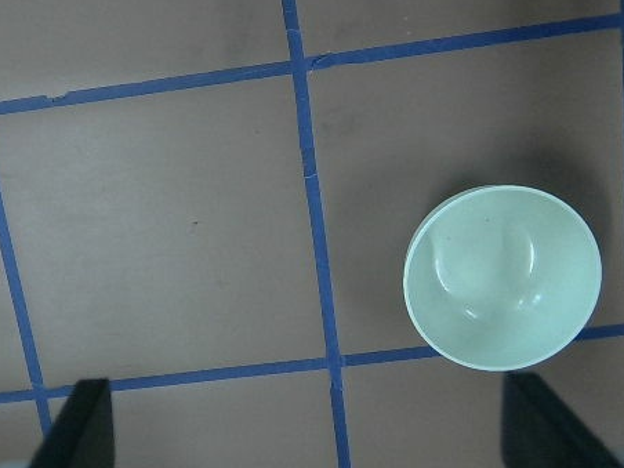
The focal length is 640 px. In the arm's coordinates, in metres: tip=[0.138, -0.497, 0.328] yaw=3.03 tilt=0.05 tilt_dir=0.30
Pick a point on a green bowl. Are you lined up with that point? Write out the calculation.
Green bowl: at (503, 275)
Where the gripper would land: (291, 177)
Offset right in the picture ~ 0.160 m
Offset up in the picture ~ -0.079 m
Picture right, in the arm's axes = (cos(yaw), sin(yaw)) = (cos(3.03), sin(3.03)) = (-0.994, 0.111)
Picture up, in the arm's axes = (-sin(yaw), cos(yaw)) = (-0.111, -0.994)
Move = offset right * picture right + offset up * picture up = 0.160 * (-0.994, 0.111) + (-0.079) * (-0.111, -0.994) = (-0.150, 0.096) m
Goal = tip + move = (0.138, -0.497) + (-0.150, 0.096) = (-0.012, -0.401) m
Length of the move = sqrt((-0.150)**2 + 0.096**2) = 0.178 m
Lined up (within 0.02 m)? 0.178 >= 0.02, so no
